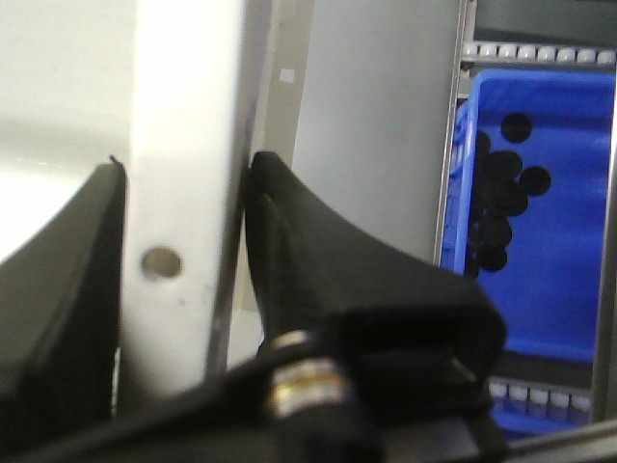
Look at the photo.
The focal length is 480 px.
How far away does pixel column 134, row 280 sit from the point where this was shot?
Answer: Its depth is about 84 millimeters.
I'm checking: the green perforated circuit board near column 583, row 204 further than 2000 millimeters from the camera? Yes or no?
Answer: I can't answer that: there isn't a green perforated circuit board in the photo.
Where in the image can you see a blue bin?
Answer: column 569, row 271
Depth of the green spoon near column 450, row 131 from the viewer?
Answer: I don't see a green spoon.
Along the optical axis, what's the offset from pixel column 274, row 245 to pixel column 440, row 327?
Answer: About -30 millimeters.
